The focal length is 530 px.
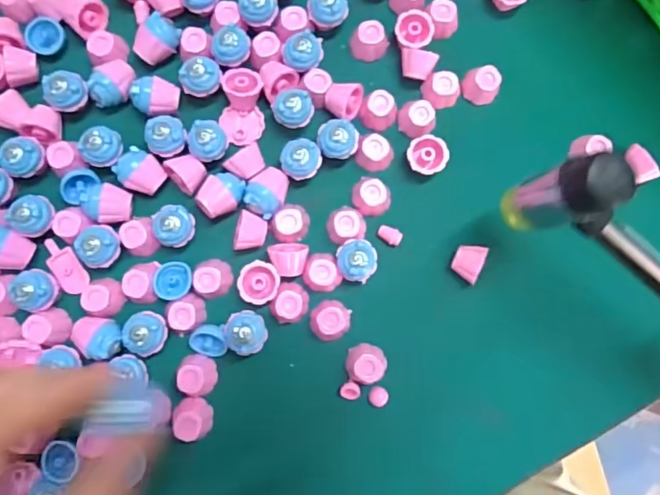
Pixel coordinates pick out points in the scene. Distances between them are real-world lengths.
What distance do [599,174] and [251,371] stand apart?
7.29 inches

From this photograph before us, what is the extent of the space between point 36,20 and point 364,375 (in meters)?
0.250

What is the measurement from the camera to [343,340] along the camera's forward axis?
0.278m

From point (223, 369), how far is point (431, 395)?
0.108 meters

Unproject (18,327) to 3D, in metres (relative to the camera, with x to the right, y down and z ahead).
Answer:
(-0.153, 0.039, 0.264)

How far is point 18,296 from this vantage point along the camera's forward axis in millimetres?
255

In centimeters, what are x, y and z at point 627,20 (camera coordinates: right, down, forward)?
(16.8, -12.8, 29.1)

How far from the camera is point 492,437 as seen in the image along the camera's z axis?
273 millimetres

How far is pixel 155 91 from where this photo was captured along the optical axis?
0.873 feet

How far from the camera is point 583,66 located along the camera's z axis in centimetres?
29.4

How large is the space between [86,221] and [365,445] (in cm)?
18.1

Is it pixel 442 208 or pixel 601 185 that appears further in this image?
pixel 442 208

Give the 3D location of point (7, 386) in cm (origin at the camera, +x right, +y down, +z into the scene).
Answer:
(-10.0, 4.3, 16.8)

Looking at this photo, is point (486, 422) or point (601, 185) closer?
point (601, 185)

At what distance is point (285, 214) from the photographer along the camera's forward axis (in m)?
0.269

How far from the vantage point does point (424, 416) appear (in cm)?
27.6

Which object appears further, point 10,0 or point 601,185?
point 10,0

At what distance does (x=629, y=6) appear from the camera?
0.949 ft

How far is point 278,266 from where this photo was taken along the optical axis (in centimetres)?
26.5

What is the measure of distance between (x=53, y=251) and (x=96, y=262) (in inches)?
1.32

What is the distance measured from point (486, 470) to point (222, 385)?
14.0 cm
